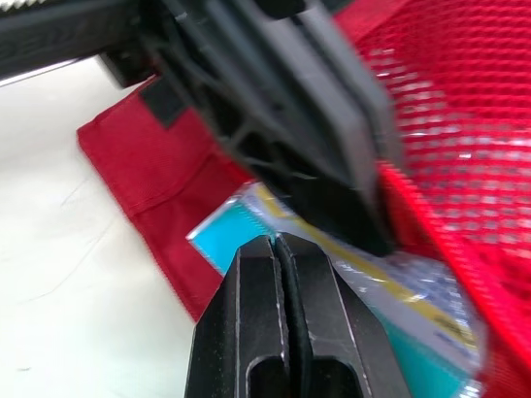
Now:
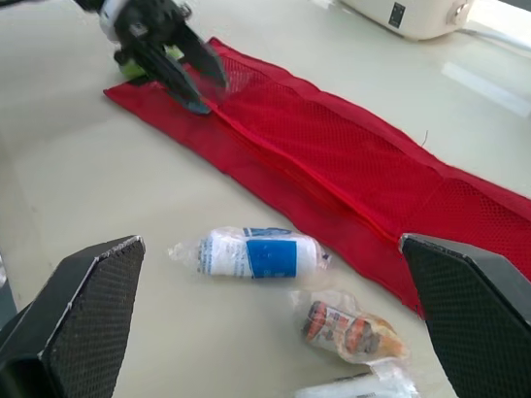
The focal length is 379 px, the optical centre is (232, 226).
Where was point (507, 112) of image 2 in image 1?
out of view
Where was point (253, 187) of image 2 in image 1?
out of view
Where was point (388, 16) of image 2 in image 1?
out of view
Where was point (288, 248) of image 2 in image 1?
out of view
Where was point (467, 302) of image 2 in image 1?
on the gripper
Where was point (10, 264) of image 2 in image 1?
out of view
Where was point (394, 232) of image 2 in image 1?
out of view
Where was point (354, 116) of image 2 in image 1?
out of view
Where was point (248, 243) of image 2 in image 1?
out of view
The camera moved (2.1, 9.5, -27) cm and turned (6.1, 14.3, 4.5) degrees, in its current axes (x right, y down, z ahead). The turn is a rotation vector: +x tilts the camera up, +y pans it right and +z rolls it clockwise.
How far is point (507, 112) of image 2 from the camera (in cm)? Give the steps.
In image 1: out of view, so can't triangulate
Depth ≈ 46.3 cm
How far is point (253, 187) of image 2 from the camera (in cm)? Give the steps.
In image 1: out of view, so can't triangulate
Depth ≈ 35.4 cm
